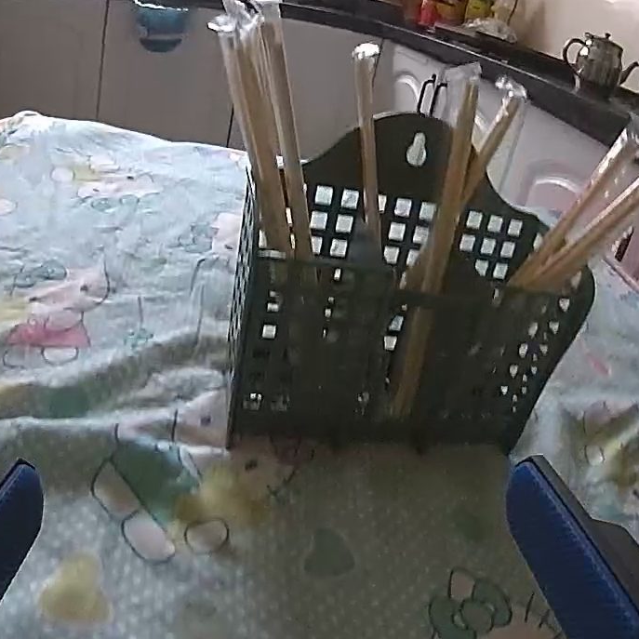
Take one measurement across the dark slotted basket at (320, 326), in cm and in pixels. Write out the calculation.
Actual span ≈ 17.8 cm
Opposite edges: (407, 442), (419, 115)
Span in pixels = sqrt((419 - 407)^2 + (442 - 115)^2) = 327 px
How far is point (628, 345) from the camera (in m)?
0.46
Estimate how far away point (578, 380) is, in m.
0.39
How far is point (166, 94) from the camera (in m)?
1.61
